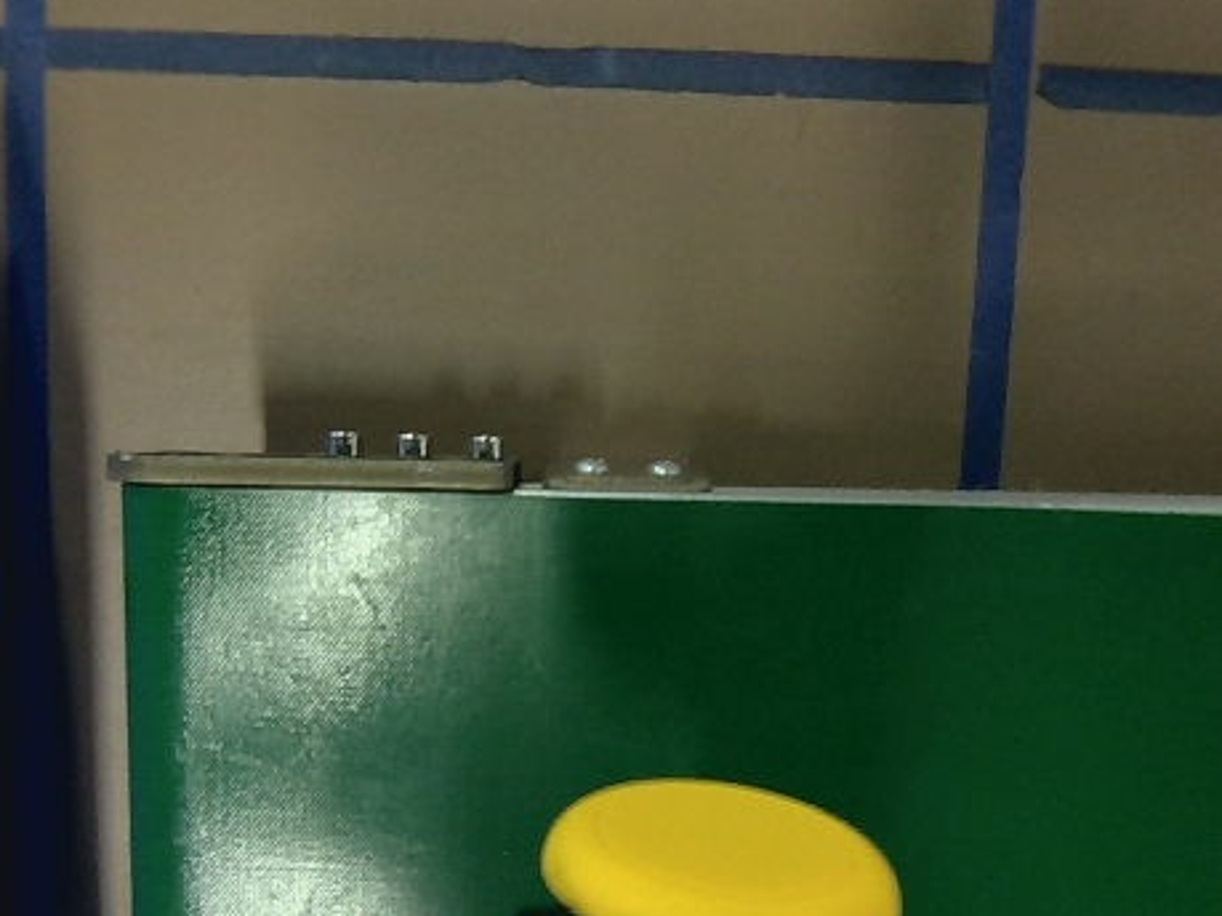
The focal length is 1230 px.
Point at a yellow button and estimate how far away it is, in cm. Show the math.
Pixel: (701, 874)
Edges: (541, 857), (897, 904)
Span in pixels = sqrt((897 - 541)^2 + (904 - 857)^2) = 359 px
Real span ≈ 4.3 cm
Distance = focal length * real span / span in pixels = 1230 * 4.3 / 359 = 14.7 cm
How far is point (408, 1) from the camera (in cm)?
29.7
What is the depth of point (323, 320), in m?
0.306
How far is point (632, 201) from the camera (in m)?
0.302
